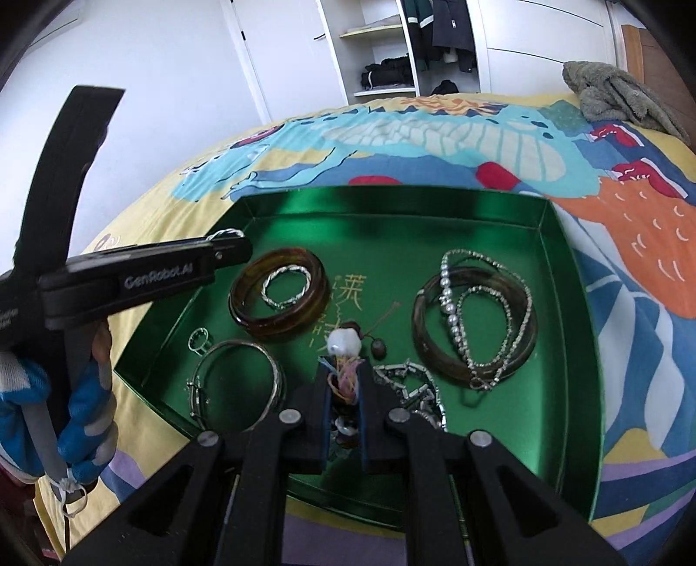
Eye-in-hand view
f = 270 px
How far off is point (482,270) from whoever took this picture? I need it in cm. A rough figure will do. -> 15 cm
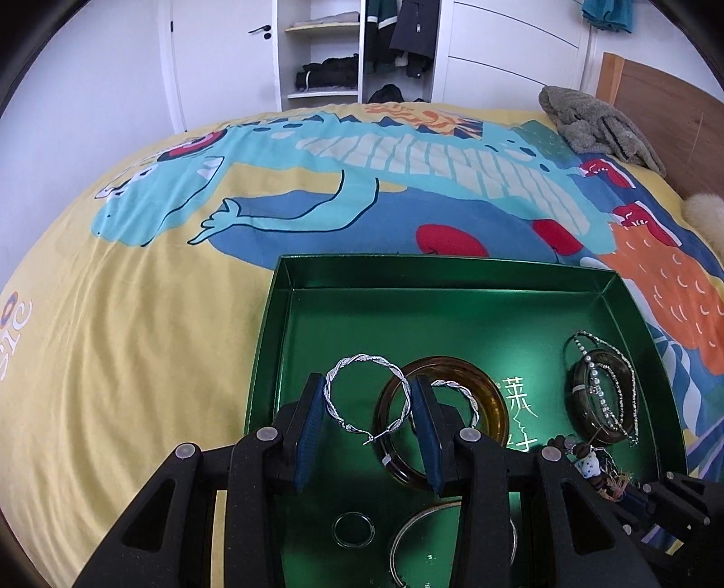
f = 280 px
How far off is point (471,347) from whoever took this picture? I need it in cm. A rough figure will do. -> 17 cm
